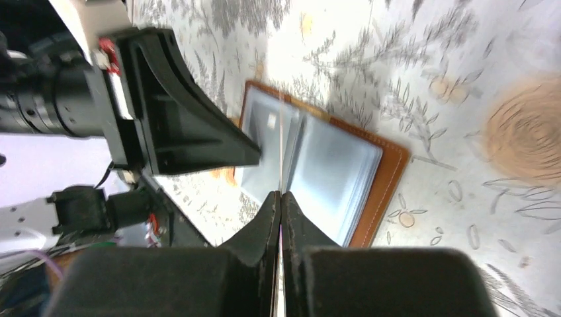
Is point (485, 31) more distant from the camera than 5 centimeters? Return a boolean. True
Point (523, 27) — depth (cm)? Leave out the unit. 11.8
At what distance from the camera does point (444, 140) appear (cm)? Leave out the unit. 14.7
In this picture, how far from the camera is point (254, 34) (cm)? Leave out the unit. 24.5
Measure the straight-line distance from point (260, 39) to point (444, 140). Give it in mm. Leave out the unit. 165
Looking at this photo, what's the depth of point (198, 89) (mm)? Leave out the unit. 223
